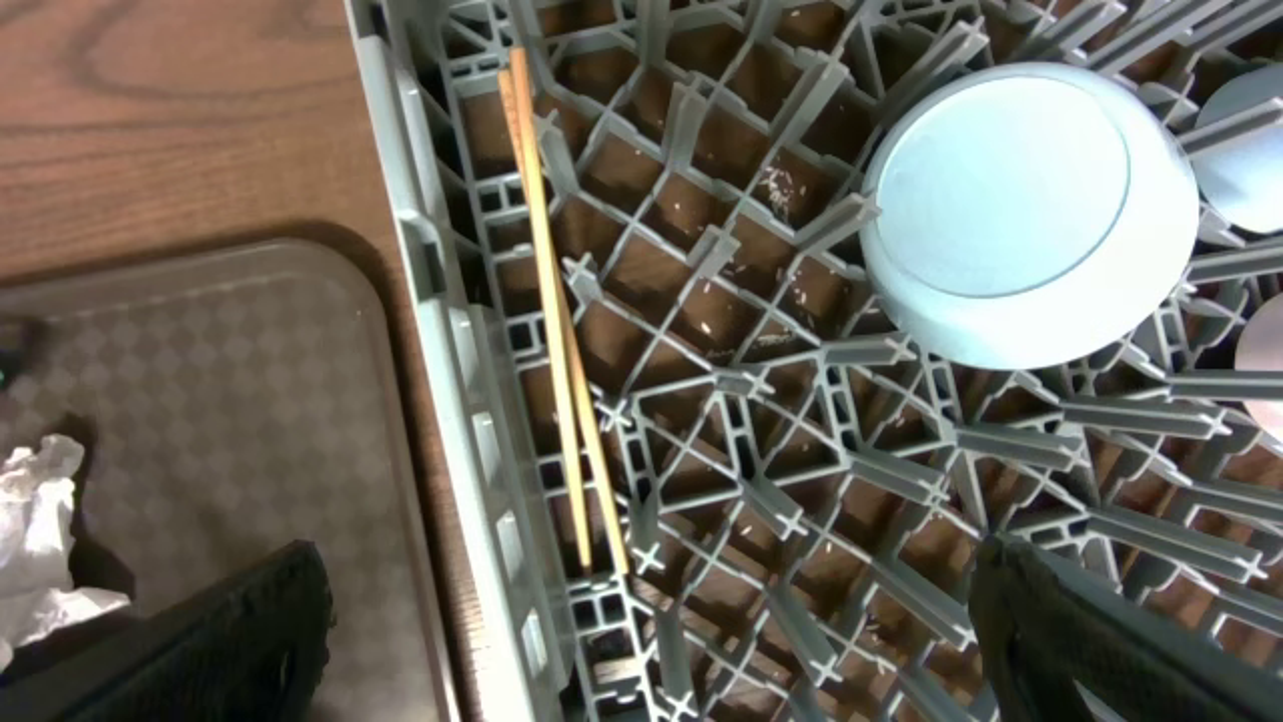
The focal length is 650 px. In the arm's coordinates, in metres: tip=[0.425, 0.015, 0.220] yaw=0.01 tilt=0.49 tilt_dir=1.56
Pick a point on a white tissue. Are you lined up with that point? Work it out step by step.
White tissue: at (43, 608)
Where the gripper would land: (631, 459)
Offset right in the image ~ -0.275 m
Offset up in the image ~ -0.071 m
Image right, in the arm's axes = (cos(yaw), sin(yaw)) = (cos(0.01), sin(0.01)) = (1.000, 0.010)
Image up, in the arm's axes = (-sin(yaw), cos(yaw)) = (-0.010, 1.000)
Move = offset right * image right + offset up * image up = -0.275 * (1.000, 0.010) + (-0.071) * (-0.010, 1.000) = (-0.274, -0.074) m
Goal = tip + move = (0.425, 0.015) + (-0.274, -0.074) = (0.151, -0.059) m
Length of the move = sqrt((-0.274)**2 + (-0.074)**2) = 0.284 m
Lined up (within 0.02 m)? 0.284 >= 0.02, so no
